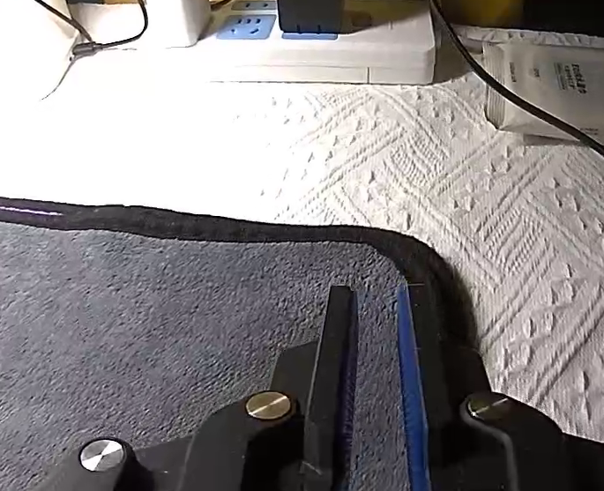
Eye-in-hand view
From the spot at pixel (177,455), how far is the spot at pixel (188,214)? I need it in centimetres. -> 18.6
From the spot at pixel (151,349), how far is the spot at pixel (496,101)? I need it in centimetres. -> 21.9
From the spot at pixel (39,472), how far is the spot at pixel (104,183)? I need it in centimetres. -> 15.4
